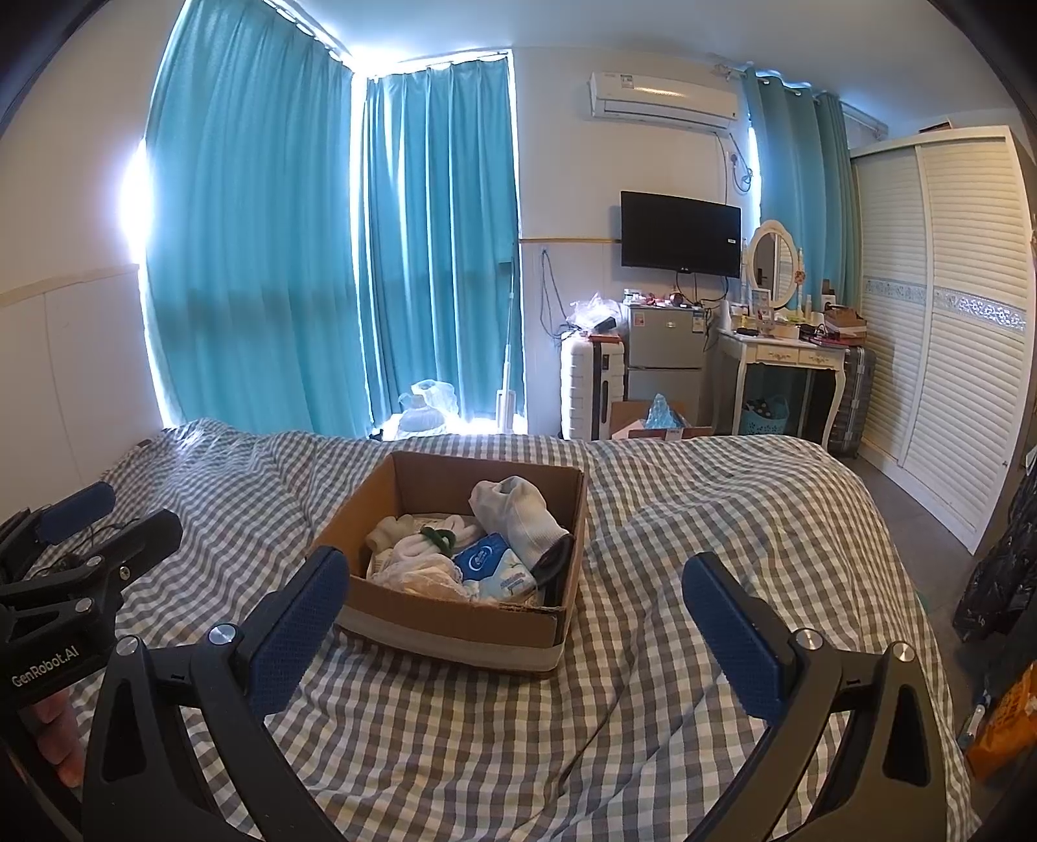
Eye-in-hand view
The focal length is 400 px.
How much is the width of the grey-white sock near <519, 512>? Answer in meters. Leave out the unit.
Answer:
0.056
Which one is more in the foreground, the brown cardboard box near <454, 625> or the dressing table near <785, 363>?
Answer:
brown cardboard box
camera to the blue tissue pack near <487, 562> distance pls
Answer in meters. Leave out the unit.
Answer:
0.332
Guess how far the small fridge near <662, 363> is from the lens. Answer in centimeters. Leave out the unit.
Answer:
184.3
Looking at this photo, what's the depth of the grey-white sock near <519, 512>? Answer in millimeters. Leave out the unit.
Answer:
359
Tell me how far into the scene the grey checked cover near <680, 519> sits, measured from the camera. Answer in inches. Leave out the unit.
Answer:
16.5
